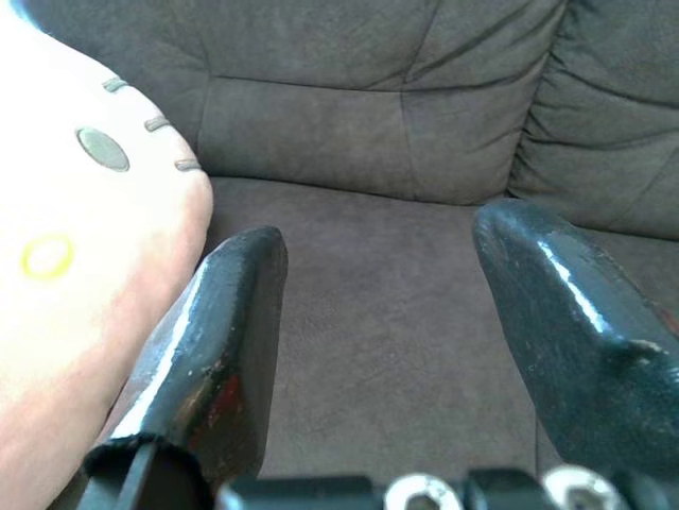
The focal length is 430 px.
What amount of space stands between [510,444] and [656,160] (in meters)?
0.328

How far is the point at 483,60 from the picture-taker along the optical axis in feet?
1.451

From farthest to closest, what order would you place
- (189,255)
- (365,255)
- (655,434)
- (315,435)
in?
(365,255), (189,255), (315,435), (655,434)

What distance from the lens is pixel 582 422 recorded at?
64mm

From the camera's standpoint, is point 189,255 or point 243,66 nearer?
point 189,255

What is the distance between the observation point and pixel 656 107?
423mm

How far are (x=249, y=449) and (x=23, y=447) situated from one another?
0.858 feet

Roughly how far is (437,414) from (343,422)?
0.246 feet

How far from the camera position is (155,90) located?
0.508 meters

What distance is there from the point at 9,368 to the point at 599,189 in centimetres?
54.1

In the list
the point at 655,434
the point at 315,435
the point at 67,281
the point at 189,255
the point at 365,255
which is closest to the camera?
the point at 655,434

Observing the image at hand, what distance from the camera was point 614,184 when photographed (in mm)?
463

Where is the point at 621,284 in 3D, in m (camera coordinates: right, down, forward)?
(0.040, 0.005, 0.061)

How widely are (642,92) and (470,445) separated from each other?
0.373 metres

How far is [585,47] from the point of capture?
423mm

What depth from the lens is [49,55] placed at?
1.137 feet

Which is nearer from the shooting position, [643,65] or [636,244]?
[643,65]

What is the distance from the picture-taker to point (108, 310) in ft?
0.965

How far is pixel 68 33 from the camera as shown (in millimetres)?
497

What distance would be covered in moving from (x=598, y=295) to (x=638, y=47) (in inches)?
18.37

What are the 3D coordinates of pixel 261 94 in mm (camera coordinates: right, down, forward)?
(-91, -177, 488)

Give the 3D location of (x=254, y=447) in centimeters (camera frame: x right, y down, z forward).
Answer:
(-1.4, 3.2, 6.9)

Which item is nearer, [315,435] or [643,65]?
[315,435]
